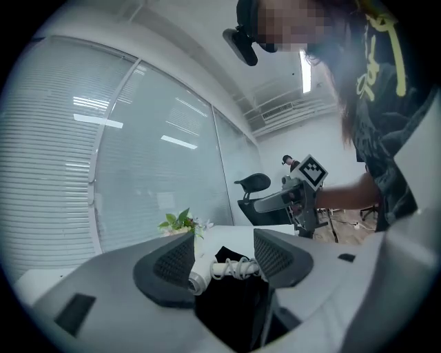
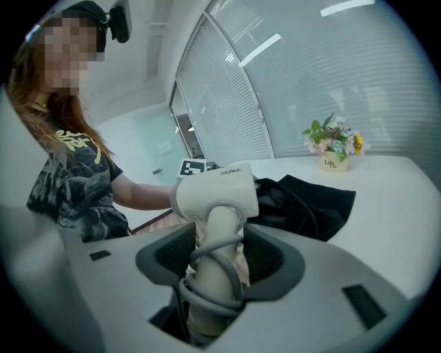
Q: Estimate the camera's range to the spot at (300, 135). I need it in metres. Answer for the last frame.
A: It's about 0.490 m away.
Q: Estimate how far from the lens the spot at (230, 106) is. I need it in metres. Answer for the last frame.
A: It's about 0.794 m away.
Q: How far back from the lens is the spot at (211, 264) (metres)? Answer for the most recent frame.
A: Roughly 0.068 m.
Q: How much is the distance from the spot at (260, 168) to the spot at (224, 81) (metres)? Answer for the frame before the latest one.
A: That's roughly 2.341 m.
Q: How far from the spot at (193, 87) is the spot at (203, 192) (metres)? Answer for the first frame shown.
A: About 1.329 m.
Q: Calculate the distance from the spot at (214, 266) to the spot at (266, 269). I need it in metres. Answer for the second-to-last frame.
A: approx 0.229 m
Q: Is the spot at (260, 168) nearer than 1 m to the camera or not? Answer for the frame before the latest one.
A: No.
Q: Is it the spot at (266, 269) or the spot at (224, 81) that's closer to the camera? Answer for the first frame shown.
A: That would be the spot at (266, 269).
